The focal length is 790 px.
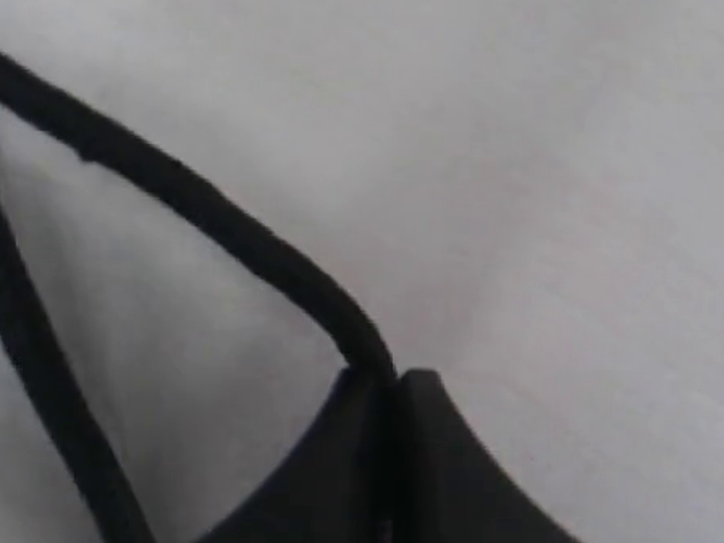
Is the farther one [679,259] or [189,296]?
[679,259]

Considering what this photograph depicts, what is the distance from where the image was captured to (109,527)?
132mm

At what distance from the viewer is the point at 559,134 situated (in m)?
0.16

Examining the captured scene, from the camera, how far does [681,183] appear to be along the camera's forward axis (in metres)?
0.17

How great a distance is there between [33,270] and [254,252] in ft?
0.12

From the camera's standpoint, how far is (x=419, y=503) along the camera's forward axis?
3.27 inches

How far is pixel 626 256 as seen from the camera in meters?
0.17

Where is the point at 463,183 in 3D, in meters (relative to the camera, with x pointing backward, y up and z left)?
(-0.153, 0.017, -0.019)

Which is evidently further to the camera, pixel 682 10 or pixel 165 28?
pixel 682 10

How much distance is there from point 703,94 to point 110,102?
12.1 cm

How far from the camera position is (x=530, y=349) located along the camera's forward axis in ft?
0.52

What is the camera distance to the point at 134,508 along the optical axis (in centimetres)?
13.4

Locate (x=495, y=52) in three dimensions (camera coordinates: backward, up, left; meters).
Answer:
(-0.154, 0.043, -0.026)

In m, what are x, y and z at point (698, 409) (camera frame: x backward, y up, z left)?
(-0.172, -0.029, -0.072)

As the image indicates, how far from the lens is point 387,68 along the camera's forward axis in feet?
0.48

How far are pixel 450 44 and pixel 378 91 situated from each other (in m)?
0.02

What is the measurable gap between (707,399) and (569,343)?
1.43 inches

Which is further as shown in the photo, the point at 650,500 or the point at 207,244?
the point at 650,500

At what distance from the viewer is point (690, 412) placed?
0.17 metres

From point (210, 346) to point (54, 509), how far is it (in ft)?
0.12

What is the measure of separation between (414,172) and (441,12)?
31 mm
